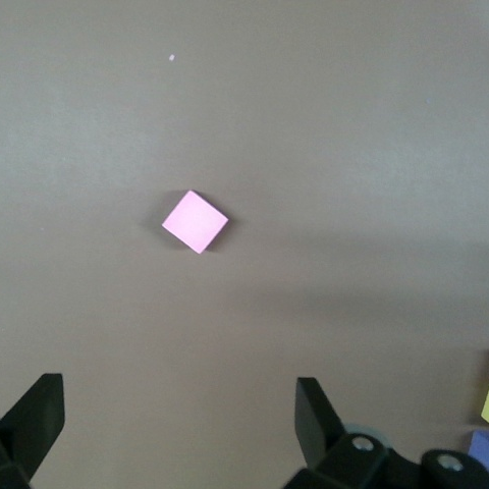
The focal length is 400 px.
Can I get the width of the pink block at (194, 221)? Measure in millimeters. No need to be exact.
65 millimeters
Camera-to-pink block at (194, 221) range? Measure in millimeters. No need to be exact.
519 millimeters
